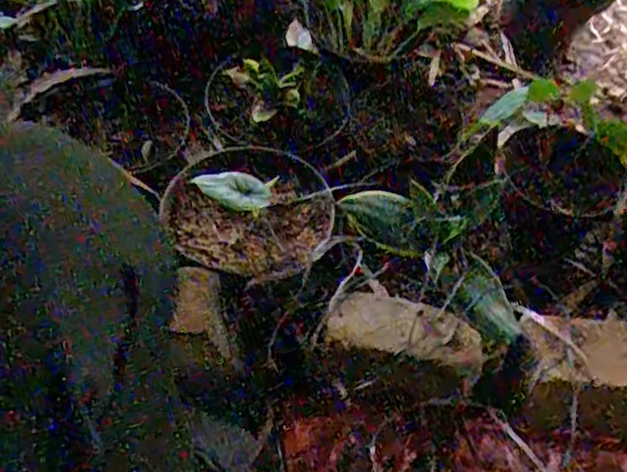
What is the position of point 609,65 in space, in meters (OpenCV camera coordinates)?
(0.472, -0.271, 0.992)

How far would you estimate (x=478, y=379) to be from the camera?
0.598m

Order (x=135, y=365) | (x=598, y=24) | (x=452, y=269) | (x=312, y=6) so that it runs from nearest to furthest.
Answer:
(x=135, y=365), (x=452, y=269), (x=312, y=6), (x=598, y=24)

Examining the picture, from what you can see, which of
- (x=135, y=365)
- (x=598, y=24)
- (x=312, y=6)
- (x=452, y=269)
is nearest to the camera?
(x=135, y=365)

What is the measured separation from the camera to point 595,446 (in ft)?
1.900

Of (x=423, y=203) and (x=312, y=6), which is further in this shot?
(x=312, y=6)

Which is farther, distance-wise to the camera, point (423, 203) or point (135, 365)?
point (423, 203)

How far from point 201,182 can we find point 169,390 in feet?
0.666

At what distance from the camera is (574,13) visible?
38.18 inches

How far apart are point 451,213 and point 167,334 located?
309 millimetres

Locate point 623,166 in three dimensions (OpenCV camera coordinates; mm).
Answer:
(372, -83, 744)

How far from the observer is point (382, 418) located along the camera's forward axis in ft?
2.012

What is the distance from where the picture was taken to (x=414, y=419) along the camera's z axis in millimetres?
611

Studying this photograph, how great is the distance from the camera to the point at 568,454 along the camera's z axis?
57.9 cm

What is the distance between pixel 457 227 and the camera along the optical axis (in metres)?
0.637

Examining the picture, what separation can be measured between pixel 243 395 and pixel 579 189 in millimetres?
473

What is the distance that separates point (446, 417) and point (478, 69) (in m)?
0.589

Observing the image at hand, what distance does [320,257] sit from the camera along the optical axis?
0.636 metres

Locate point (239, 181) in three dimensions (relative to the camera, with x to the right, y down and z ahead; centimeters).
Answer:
(-7.5, -5.6, 63.4)

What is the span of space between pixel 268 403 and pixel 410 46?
1.679ft

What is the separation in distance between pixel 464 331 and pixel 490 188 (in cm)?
15.2

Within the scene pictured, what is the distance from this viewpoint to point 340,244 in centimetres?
63.9
